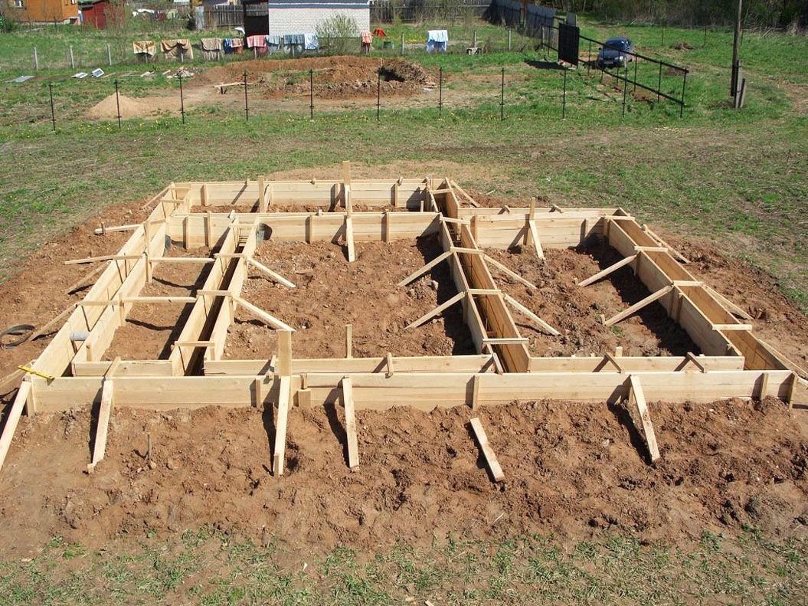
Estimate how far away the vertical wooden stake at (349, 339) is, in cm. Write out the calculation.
Edges: (348, 323), (348, 358)
Real size parallel to the image plane ≈ 34.3 cm
Size in pixels = 358 − 323 = 35 px
Focal length ≈ 840 px
Depth = focal length × real size ÷ size in pixels = 840 × 34.3 ÷ 35 = 823.2 cm
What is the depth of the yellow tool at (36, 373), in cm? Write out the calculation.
Edges: (17, 367), (55, 378)
Real size parallel to the image plane ≈ 36.0 cm
Size in pixels = √((55 − 17)² + (378 − 367)²) = 40 px
Depth = focal length × real size ÷ size in pixels = 840 × 36.0 ÷ 40 = 756.0 cm
